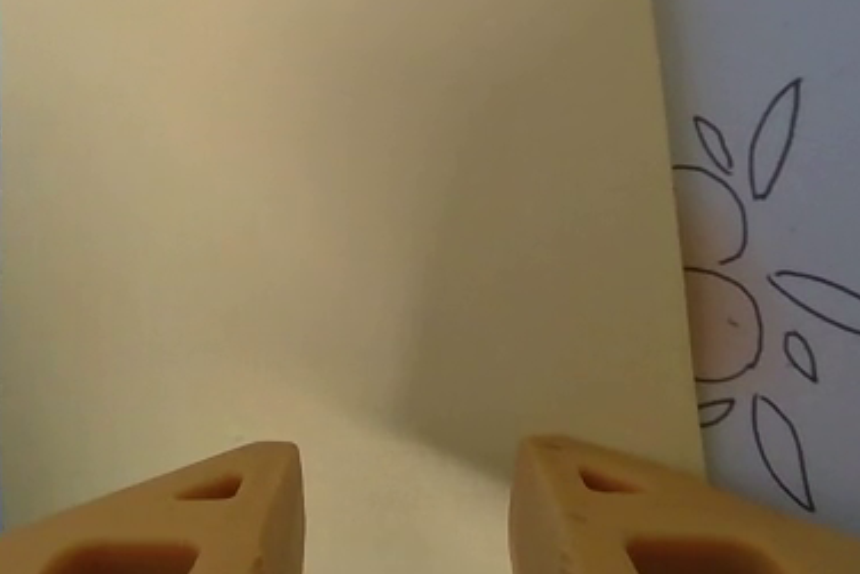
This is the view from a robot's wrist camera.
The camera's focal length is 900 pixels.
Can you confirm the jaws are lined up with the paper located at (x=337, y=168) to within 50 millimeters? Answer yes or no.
Yes.
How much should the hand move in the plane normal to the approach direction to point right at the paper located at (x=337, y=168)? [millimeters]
Left: 8 millimeters, up: 27 millimeters.
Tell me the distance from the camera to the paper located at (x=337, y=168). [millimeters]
100 millimeters.
